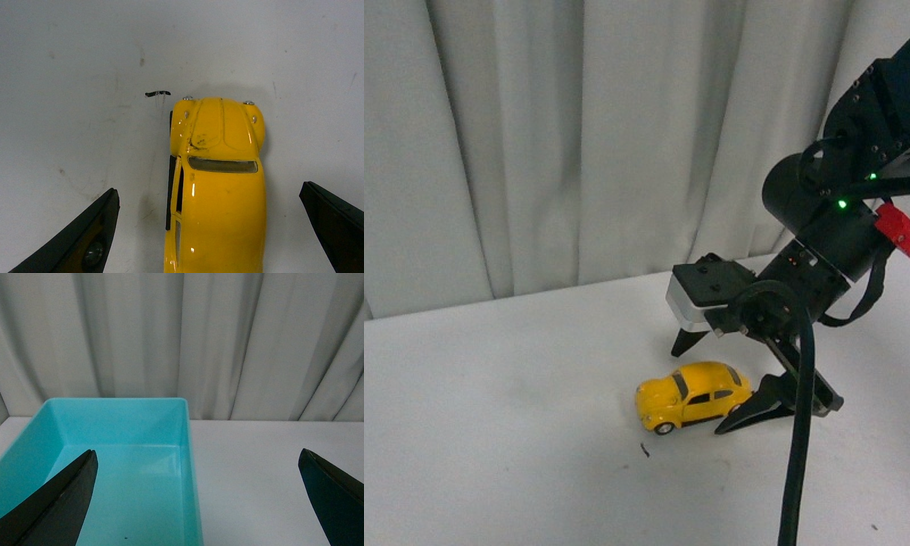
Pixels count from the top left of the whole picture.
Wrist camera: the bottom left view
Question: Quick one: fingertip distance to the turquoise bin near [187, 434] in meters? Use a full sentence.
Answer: Distance from the claw tips to the turquoise bin near [187, 434] is estimated at 0.258 m.

